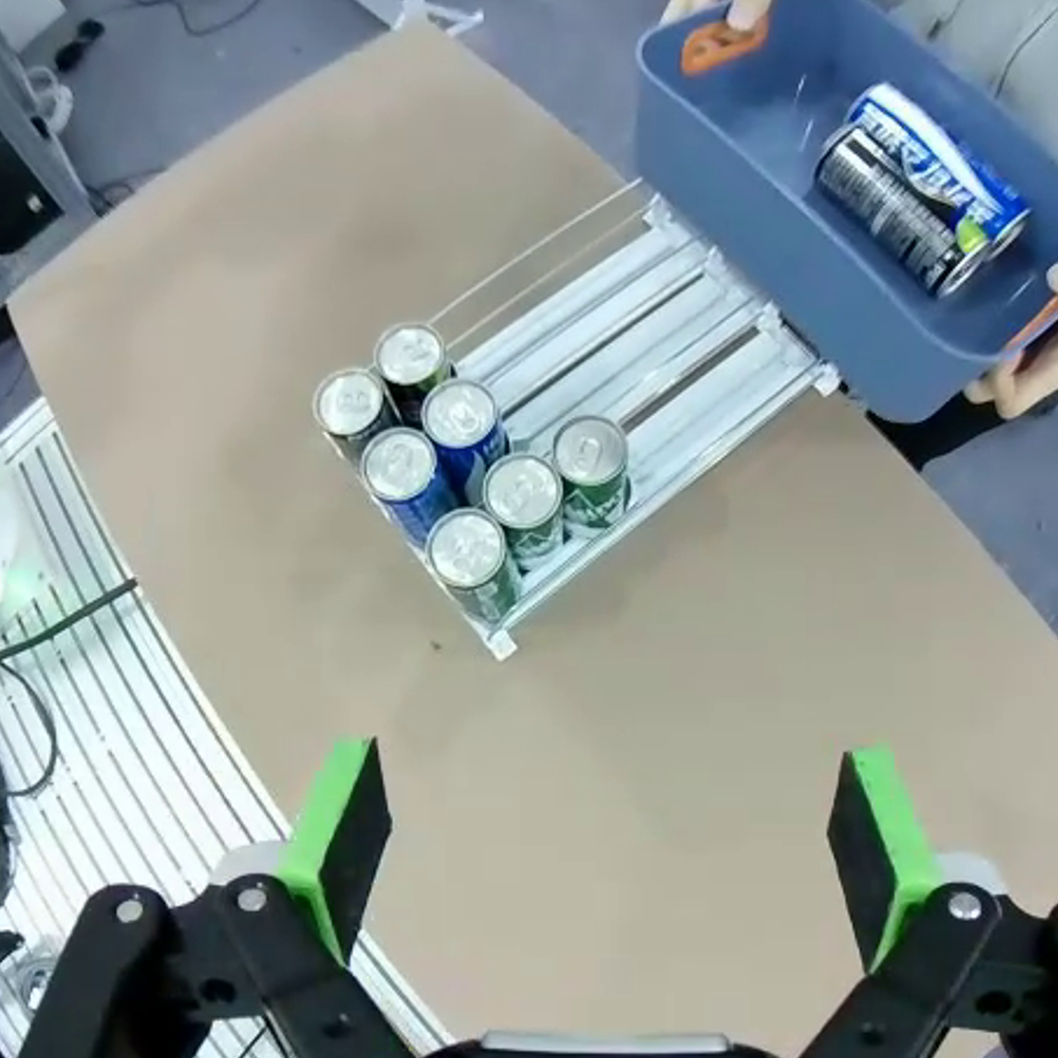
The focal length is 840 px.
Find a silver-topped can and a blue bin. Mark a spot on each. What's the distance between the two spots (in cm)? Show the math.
Silver-topped can: pixel (468, 554), depth ≈ 53.7 cm
Blue bin: pixel (884, 339), depth ≈ 42.3 cm
Gap in the image plane ≈ 26.3 cm
Depth gap = 53.7 - 42.3 = 11.4 cm
Straight-line distance = √(gap in the image plane² + depth gap²) = √(26.3² + 11.4²) = 28.7 cm
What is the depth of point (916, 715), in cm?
64.3
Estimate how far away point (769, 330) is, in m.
0.728
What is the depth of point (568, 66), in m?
1.925
